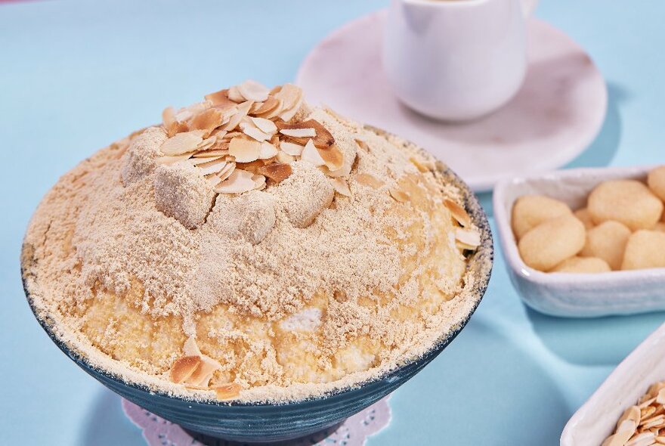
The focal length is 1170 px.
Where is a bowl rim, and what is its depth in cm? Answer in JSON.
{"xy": [428, 355], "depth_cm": 37.3}
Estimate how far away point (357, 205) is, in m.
0.40
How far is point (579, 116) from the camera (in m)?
0.60
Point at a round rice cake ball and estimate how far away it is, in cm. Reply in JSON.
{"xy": [552, 242], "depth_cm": 48.9}
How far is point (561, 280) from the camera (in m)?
0.47
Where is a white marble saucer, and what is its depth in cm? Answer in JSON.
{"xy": [480, 142], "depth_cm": 59.2}
